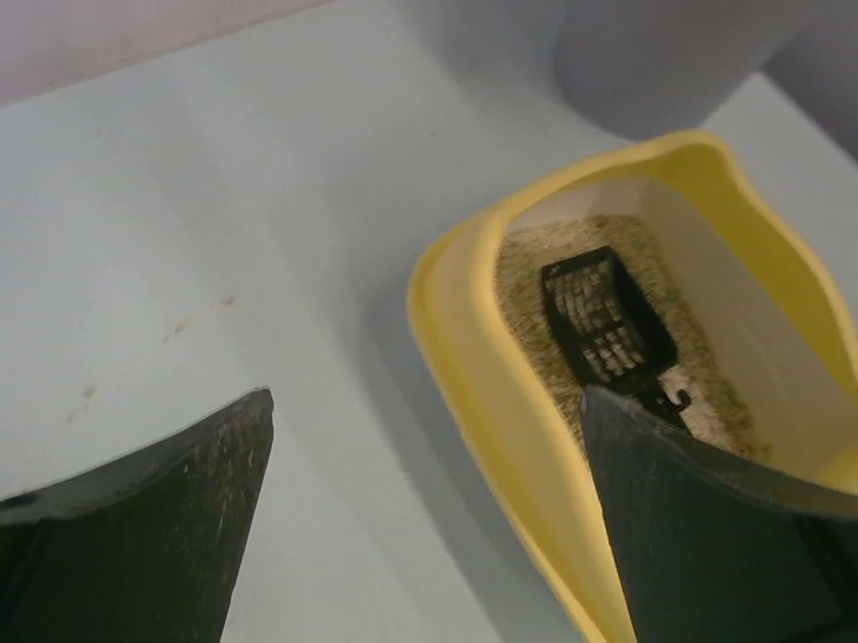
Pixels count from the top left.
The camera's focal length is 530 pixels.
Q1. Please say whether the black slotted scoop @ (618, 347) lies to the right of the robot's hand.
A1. Yes.

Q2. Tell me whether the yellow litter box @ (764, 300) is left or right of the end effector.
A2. Right, I think.

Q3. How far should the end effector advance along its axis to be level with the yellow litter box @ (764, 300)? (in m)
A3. The yellow litter box @ (764, 300): 0.198 m.

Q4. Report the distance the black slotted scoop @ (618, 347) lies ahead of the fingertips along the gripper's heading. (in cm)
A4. About 17.6 cm.

